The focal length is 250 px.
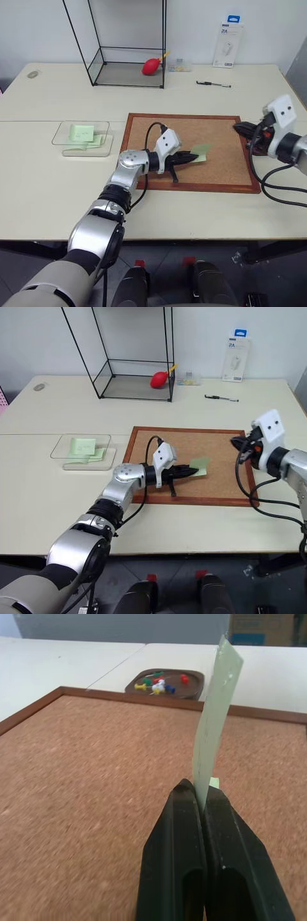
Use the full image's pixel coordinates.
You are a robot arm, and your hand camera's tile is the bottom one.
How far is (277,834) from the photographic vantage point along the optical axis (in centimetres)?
12.8

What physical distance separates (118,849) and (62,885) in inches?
1.19

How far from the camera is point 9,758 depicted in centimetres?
20.5

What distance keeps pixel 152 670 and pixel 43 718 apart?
160 millimetres

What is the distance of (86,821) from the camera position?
0.484 feet

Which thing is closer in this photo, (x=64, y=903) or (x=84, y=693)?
(x=64, y=903)

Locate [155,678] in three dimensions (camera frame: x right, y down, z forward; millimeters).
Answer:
(3, -113, 320)

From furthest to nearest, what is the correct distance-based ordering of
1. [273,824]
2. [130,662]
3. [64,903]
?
[130,662], [273,824], [64,903]

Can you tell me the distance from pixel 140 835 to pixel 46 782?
0.269 ft

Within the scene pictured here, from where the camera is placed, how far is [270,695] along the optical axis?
27.0 cm

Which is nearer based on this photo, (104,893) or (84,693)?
(104,893)

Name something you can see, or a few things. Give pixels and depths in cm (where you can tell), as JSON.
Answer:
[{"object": "wood-framed cork board", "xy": [65, 799], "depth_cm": 16.3}, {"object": "pale green paper note", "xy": [215, 716]}, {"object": "reddish-brown tray", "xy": [168, 681], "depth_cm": 31.3}]

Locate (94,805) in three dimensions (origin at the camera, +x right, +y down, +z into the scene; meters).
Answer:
(-0.036, 0.023, 0.157)

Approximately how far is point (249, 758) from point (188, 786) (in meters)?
0.109

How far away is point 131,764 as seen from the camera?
0.185 metres

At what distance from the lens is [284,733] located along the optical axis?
20.1 cm

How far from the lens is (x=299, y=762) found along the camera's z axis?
17.1 cm

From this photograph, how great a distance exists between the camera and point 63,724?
24.1 centimetres
